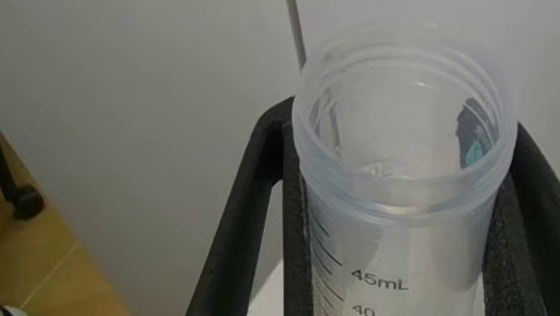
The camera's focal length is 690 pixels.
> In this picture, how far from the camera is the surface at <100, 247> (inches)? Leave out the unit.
35.5
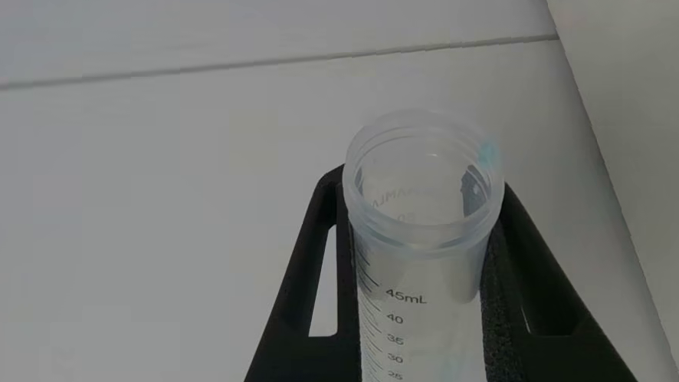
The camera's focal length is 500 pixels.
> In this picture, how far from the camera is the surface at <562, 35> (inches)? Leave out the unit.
16.2
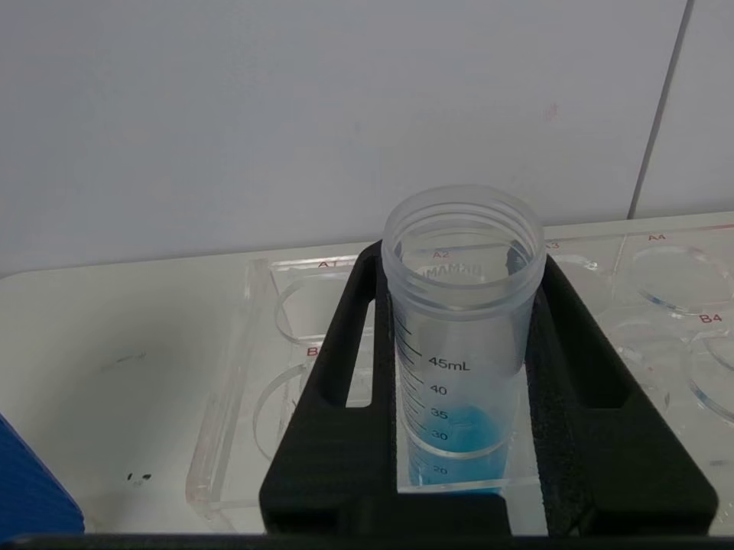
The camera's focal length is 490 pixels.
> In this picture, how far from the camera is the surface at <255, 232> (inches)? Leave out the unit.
11.5
